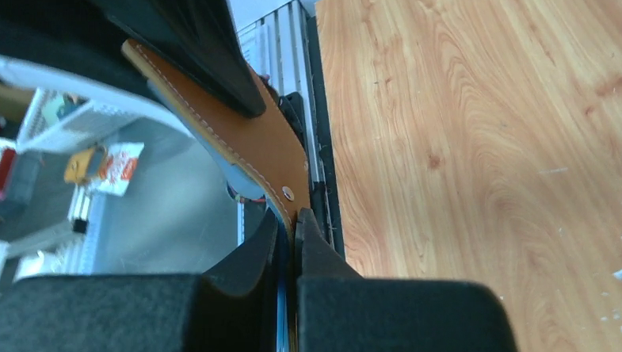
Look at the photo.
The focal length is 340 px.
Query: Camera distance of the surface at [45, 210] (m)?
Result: Estimated at 2.607m.
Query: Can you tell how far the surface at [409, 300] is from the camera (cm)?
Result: That's 3.3cm.
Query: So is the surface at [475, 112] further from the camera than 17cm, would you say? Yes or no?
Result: yes
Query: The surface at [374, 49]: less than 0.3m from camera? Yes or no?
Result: no
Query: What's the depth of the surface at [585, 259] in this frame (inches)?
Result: Depth: 10.8in.
